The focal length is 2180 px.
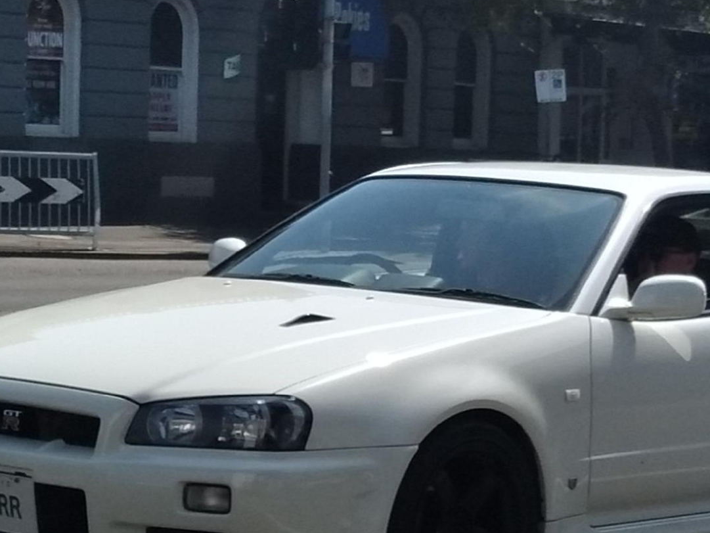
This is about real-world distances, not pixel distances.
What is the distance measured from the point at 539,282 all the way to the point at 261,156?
2829 cm

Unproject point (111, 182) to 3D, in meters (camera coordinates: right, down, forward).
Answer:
(-3.62, -1.25, 32.64)

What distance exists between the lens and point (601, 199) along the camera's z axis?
7.31 metres

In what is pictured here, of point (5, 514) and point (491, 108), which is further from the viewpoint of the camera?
point (491, 108)

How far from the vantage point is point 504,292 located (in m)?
6.88

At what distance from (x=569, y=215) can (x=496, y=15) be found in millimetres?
28126

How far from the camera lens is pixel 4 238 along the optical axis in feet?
85.0

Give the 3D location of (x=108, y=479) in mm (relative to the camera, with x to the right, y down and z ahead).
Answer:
(-655, 565, 5843)

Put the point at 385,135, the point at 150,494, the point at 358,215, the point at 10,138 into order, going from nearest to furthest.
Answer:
the point at 150,494
the point at 358,215
the point at 10,138
the point at 385,135

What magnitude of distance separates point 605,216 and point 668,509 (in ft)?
3.24

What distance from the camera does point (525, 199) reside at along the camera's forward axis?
7346mm

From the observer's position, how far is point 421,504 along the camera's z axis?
6077 mm

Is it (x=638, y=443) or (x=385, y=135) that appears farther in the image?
(x=385, y=135)

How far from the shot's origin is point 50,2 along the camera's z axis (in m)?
32.2

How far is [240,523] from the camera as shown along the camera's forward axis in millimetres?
5808

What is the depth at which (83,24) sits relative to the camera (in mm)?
32255

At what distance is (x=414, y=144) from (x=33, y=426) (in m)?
31.8

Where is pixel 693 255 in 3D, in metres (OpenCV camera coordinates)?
(1.16, -0.04, 7.41)

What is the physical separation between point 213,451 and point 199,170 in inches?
1109

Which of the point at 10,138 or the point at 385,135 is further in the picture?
the point at 385,135

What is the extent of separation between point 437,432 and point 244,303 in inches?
37.3

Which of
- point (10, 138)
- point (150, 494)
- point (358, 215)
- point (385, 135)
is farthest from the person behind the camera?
point (385, 135)

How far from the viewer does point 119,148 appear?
32.7 metres
